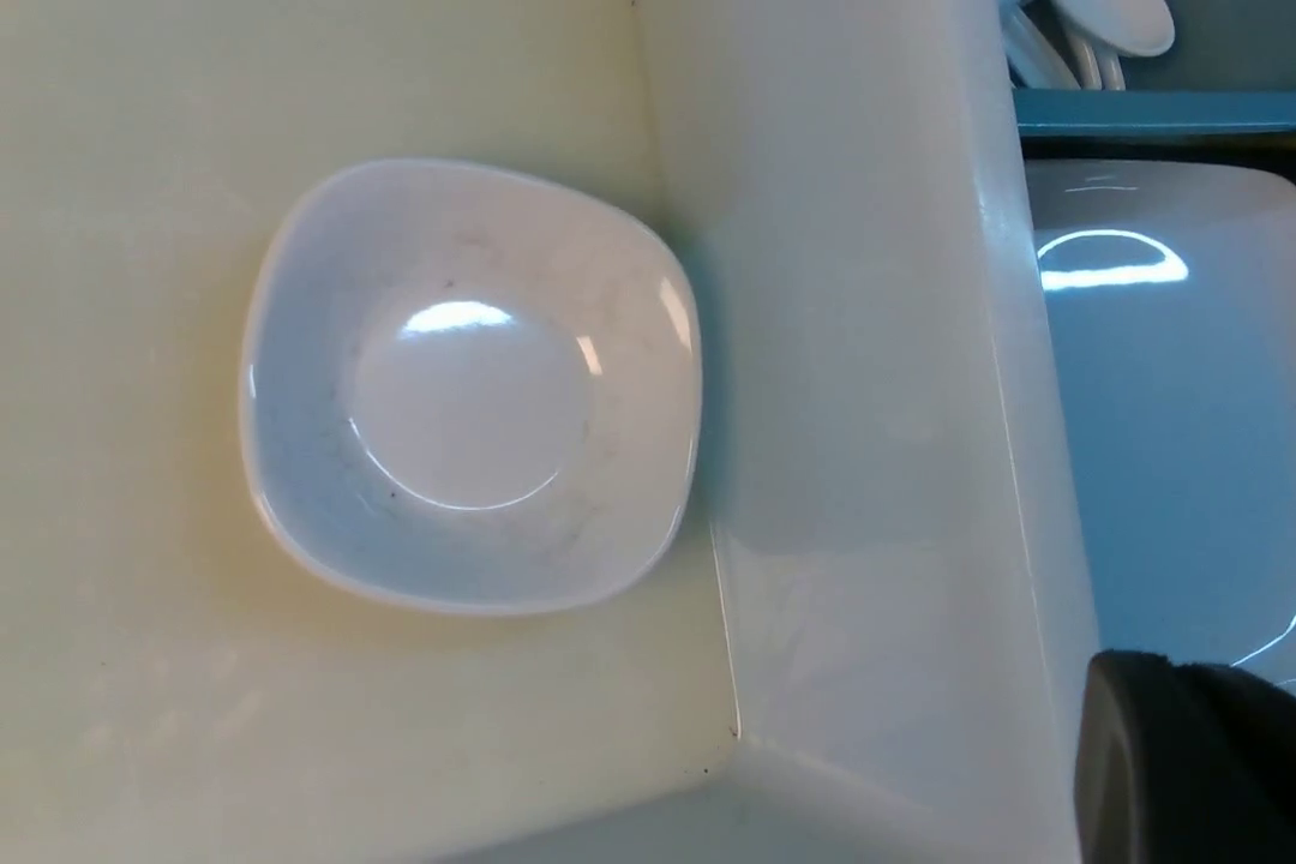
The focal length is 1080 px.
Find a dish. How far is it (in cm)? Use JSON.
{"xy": [467, 383], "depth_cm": 32.5}
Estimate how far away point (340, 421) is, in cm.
30.5
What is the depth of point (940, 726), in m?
0.272
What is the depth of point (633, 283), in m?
0.340
